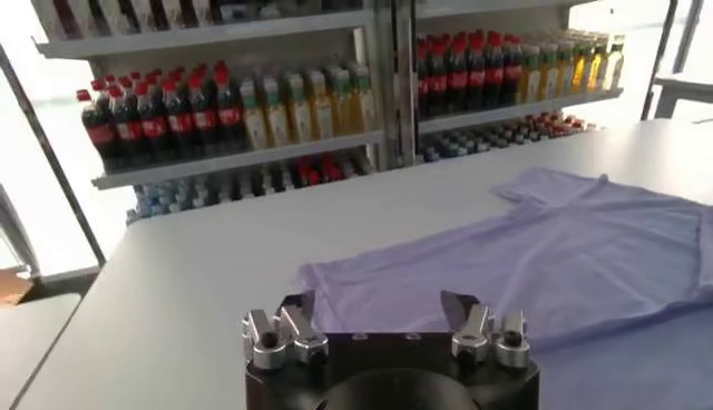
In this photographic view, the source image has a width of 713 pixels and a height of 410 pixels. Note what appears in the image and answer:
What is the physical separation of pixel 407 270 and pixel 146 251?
0.388 meters

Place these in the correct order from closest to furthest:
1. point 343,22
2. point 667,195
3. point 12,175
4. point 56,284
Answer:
point 667,195
point 343,22
point 12,175
point 56,284

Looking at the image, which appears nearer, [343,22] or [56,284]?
[343,22]

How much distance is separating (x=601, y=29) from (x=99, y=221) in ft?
7.511

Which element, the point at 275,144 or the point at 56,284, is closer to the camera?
the point at 275,144

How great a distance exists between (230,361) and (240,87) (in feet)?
3.089

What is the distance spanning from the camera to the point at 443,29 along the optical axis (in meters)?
1.471

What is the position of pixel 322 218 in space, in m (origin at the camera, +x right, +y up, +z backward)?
(-0.054, -0.013, -0.586)

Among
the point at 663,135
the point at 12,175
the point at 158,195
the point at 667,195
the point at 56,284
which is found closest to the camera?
the point at 667,195

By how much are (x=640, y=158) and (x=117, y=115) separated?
125.4 centimetres

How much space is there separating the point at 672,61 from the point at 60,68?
121.67 inches

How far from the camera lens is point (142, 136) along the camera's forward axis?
1.056 m

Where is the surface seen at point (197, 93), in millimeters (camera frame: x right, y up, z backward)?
(-456, 338, -1050)

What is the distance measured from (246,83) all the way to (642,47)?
200.4 centimetres

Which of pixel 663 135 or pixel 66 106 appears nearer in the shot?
pixel 663 135

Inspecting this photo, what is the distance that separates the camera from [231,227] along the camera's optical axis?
0.585 m

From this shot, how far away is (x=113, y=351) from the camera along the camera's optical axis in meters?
0.379

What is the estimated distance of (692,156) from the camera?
0.674 metres

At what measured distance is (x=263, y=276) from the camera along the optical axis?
1.538 feet

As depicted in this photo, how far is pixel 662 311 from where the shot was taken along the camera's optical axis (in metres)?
0.355

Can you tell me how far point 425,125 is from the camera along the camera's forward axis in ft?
4.084

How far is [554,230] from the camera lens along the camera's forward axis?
50.3 cm

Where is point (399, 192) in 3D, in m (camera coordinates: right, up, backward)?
(0.075, 0.033, -0.646)
